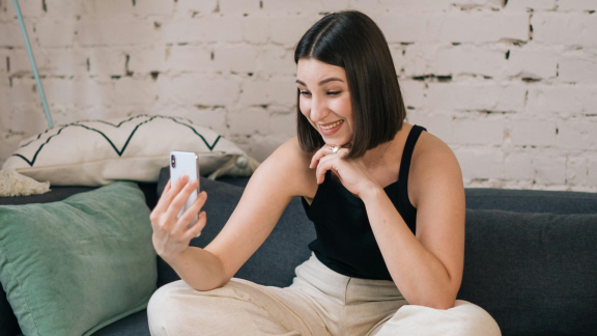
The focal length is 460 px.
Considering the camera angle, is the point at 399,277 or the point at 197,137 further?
the point at 197,137

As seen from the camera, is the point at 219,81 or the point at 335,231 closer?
the point at 335,231

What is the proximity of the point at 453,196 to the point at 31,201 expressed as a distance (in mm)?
1178

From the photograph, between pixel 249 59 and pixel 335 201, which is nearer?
pixel 335 201

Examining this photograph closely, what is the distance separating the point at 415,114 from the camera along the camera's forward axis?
173 cm

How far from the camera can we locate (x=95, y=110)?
6.45 ft

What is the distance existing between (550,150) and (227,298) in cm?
128

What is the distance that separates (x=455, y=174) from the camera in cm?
104

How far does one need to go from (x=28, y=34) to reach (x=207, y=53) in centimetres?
78

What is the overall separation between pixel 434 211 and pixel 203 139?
0.90 m

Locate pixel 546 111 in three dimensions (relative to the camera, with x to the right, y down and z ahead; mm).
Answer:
(870, -198, 1617)

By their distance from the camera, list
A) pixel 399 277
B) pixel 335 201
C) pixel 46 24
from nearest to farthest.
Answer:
1. pixel 399 277
2. pixel 335 201
3. pixel 46 24

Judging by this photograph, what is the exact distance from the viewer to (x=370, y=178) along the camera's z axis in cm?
98

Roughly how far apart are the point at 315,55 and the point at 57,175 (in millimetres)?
1039

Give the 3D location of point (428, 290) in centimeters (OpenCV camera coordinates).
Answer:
(25, 24, 90)

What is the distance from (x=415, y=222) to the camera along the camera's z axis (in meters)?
1.09

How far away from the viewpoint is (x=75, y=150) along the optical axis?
61.1 inches

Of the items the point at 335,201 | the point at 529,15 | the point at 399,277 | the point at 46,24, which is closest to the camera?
the point at 399,277

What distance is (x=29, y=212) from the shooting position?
1.13 m

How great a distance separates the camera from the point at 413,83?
5.59 ft

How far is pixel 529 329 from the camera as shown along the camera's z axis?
3.83 ft

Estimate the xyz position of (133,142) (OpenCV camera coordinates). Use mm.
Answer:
(-564, -87, 1584)

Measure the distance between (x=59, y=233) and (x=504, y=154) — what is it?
1449mm
